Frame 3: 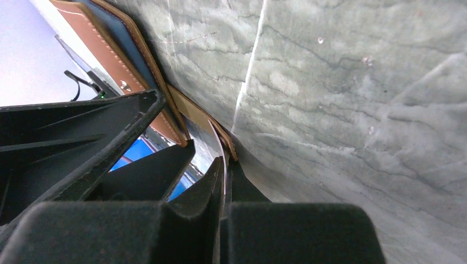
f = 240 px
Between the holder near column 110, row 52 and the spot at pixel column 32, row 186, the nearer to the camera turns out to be the spot at pixel column 32, row 186.
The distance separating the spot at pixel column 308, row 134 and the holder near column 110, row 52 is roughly 12 cm.
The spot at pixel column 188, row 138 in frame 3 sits 18 cm from the camera.
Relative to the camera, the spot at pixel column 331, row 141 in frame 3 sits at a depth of 7 cm.
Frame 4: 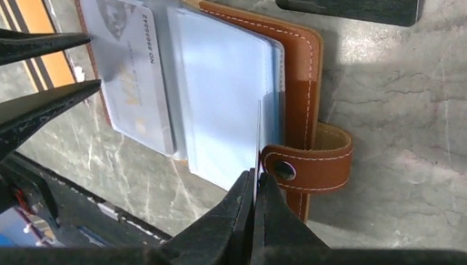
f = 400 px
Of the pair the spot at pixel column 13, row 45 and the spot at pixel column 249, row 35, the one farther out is the spot at pixel column 13, row 45.
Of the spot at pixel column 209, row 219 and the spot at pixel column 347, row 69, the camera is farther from the spot at pixel column 347, row 69.
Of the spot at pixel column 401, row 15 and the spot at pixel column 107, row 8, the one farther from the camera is the spot at pixel column 107, row 8.
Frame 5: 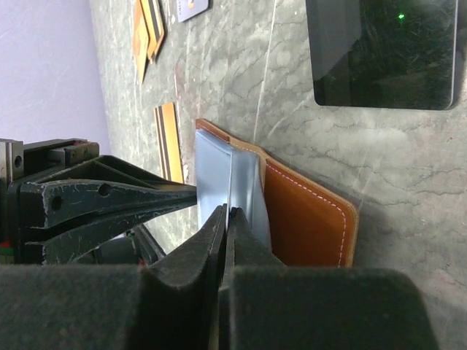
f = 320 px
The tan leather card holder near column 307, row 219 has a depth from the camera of 14 cm.
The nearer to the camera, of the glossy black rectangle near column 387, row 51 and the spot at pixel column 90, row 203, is the glossy black rectangle near column 387, row 51.
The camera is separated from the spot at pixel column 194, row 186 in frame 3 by 9 cm.
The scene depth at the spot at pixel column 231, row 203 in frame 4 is 11 cm.
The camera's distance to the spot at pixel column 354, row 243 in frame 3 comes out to 3 cm.
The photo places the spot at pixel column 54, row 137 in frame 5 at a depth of 70 cm.
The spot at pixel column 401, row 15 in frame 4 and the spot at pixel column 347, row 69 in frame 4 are 3 cm apart.
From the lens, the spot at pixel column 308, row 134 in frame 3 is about 8 cm away.
